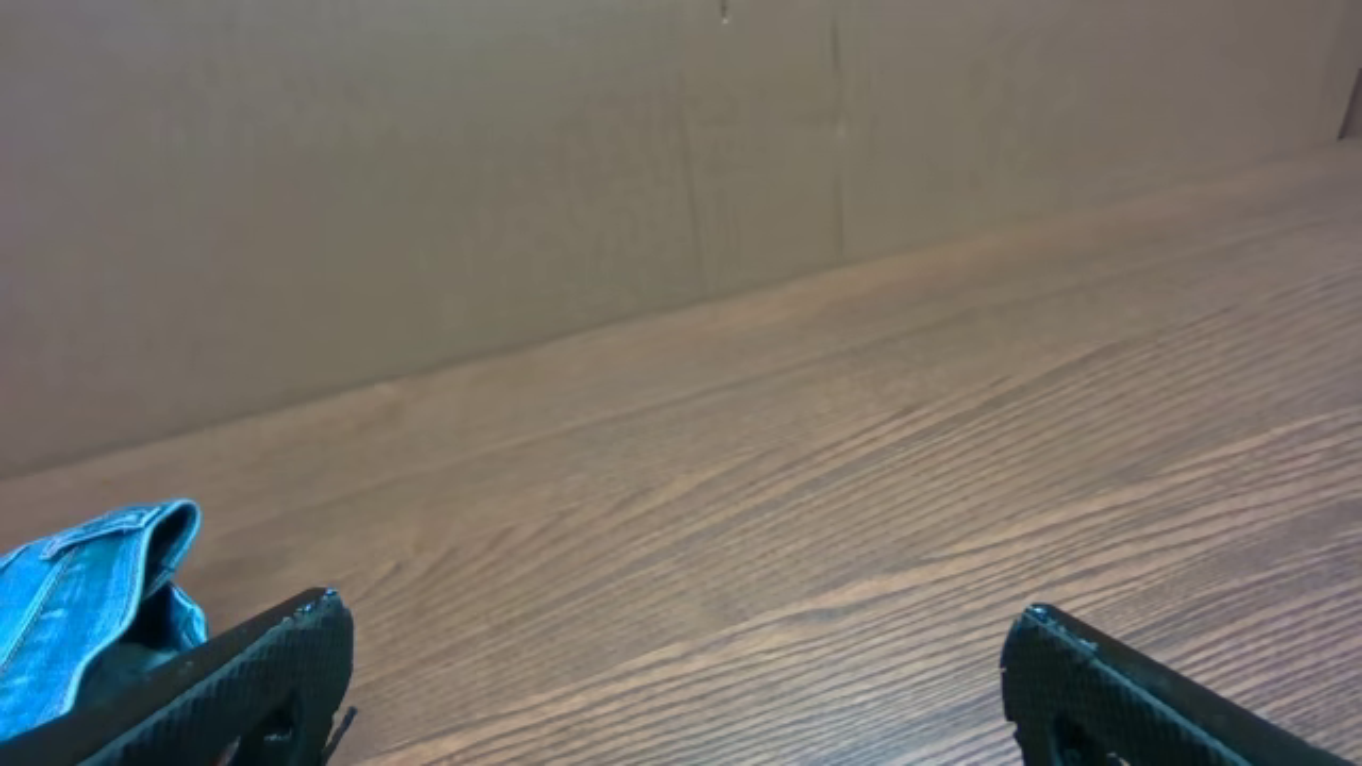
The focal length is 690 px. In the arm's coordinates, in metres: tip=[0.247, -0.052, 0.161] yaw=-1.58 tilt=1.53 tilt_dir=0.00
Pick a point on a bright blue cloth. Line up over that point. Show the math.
Bright blue cloth: at (101, 618)
Spot straight below the gripper: below the image
Error right in the image ≈ -0.236 m
Error up in the image ≈ 0.118 m
Image right, in the arm's axes = (cos(yaw), sin(yaw)) = (cos(-1.58), sin(-1.58)) = (-0.009, -1.000)
Image up, in the arm's axes = (-sin(yaw), cos(yaw)) = (1.000, -0.009)
Move = error right · image right + error up · image up = -0.236 · (-0.009, -1.000) + 0.118 · (1.000, -0.009) = (0.120, 0.235) m
New position = tip + move = (0.247, -0.052) + (0.120, 0.235) = (0.367, 0.183) m
Length of the move = √(0.120² + 0.235²) = 0.264 m
Lined up before the move (within 0.02 m)? 0.264 ≥ 0.02, so no
